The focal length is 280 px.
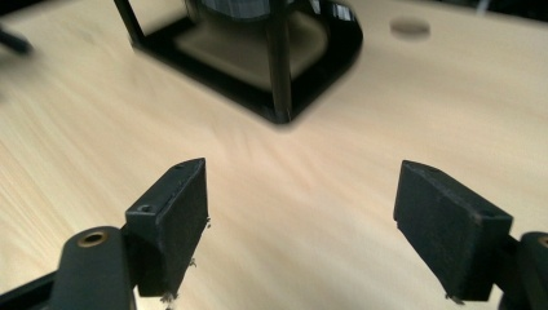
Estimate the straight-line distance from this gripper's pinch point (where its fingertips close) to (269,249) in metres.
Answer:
0.10

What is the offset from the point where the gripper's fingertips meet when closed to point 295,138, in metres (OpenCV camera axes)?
(0.010, -0.021, 0.137)

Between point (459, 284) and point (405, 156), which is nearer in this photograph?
point (459, 284)

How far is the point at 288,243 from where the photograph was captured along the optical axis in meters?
0.19

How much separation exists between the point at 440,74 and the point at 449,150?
0.10 m

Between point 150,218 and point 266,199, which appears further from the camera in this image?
point 266,199

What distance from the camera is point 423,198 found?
0.276 feet

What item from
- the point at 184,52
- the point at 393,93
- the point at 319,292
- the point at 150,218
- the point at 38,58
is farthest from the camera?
the point at 38,58

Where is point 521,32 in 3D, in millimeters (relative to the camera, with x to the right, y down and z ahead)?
(288, -142, 325)

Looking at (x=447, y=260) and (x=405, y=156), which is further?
(x=405, y=156)

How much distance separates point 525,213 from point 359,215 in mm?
110

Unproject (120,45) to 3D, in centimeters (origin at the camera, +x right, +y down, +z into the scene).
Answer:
(-21.2, -15.1, 38.7)

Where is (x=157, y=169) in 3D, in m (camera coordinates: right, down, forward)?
(-0.100, 0.013, 0.240)

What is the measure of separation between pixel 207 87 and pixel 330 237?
8.06 inches

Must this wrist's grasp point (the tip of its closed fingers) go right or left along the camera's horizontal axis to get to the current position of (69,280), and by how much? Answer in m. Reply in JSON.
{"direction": "left", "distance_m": 0.046}

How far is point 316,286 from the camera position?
17.2 cm

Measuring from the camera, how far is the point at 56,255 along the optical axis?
0.650 ft

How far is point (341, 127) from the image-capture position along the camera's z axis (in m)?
0.25

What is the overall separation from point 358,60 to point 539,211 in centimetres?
21.1

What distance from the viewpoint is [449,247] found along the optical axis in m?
0.07

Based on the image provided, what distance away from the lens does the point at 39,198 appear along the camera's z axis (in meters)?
0.23

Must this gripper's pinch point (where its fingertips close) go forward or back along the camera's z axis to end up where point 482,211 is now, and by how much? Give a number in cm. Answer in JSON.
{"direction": "back", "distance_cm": 4.7}

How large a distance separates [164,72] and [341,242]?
276mm

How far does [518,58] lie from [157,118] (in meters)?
0.38

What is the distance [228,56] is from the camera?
0.35m

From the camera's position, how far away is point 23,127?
29.3 centimetres

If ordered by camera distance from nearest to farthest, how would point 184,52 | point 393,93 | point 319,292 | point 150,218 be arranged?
point 150,218
point 319,292
point 393,93
point 184,52
